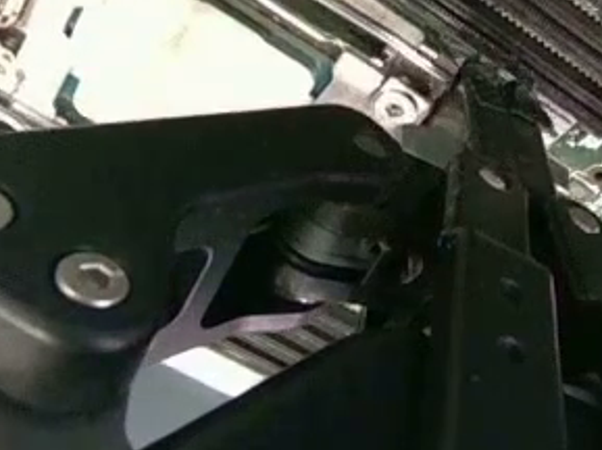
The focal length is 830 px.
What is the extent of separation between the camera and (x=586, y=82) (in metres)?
0.148

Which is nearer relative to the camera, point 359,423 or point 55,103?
point 359,423

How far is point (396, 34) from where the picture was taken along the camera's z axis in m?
0.153

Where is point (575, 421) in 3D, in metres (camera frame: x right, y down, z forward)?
(0.029, 0.021, 0.085)

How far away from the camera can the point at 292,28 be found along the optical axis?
0.154m

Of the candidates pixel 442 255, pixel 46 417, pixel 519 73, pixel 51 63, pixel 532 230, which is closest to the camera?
pixel 46 417

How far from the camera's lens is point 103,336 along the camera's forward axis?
70mm

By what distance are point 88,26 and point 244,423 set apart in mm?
113

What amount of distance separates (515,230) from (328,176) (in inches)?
1.02

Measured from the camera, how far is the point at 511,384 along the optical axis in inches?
2.99

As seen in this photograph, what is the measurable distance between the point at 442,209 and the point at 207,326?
34 millimetres

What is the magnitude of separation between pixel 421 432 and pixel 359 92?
9.7 centimetres

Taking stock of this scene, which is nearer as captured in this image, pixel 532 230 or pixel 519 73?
pixel 532 230

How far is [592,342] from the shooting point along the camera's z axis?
0.316ft

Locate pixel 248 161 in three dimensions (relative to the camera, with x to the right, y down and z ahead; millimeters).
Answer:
(-6, -7, 98)

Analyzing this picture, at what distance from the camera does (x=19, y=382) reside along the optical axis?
7.3cm

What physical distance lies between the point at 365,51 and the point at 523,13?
0.031 m

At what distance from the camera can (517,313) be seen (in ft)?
0.281

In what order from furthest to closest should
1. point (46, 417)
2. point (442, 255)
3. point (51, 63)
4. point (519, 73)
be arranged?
point (51, 63)
point (519, 73)
point (442, 255)
point (46, 417)

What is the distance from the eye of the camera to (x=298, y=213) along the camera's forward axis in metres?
0.107

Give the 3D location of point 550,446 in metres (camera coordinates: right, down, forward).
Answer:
(0.022, 0.019, 0.071)

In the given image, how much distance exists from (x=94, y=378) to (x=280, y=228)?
0.041m

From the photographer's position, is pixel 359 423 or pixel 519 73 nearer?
pixel 359 423
